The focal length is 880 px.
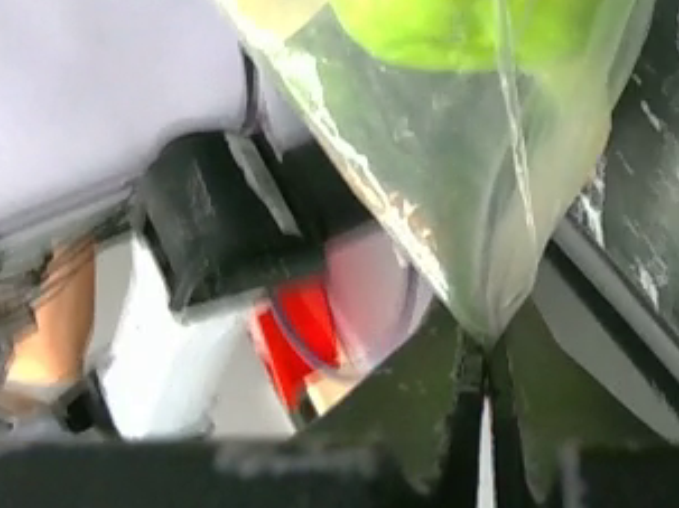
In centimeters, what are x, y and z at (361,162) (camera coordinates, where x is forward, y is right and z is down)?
(11.5, 0.3, -1.2)

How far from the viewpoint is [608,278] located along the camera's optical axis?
1.133 ft

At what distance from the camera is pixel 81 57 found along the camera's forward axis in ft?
2.40

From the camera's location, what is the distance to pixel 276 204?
1.435 feet

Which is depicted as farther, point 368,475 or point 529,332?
point 529,332

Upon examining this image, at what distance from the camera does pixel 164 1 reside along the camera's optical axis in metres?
0.73

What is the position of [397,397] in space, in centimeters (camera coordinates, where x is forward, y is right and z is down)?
(9.1, 0.6, 1.4)

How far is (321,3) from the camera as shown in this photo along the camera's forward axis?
113 mm

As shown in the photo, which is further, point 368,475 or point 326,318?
point 326,318

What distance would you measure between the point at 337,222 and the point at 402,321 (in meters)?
0.26

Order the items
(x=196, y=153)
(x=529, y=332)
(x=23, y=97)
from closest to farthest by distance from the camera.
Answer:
(x=529, y=332), (x=196, y=153), (x=23, y=97)

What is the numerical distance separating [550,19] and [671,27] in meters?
0.15

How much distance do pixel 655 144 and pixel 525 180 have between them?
179mm

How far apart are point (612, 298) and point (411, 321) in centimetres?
32.1

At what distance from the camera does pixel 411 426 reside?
0.08m

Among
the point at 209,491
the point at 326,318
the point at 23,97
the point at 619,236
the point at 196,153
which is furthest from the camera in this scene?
the point at 326,318

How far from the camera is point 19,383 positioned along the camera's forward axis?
1.01 meters

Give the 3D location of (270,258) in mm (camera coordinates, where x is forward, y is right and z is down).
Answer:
(435, -32, 2)

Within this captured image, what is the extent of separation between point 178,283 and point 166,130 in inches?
16.27

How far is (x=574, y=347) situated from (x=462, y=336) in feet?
1.02

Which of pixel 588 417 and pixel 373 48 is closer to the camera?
pixel 588 417

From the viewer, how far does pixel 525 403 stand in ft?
0.29

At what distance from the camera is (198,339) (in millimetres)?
517
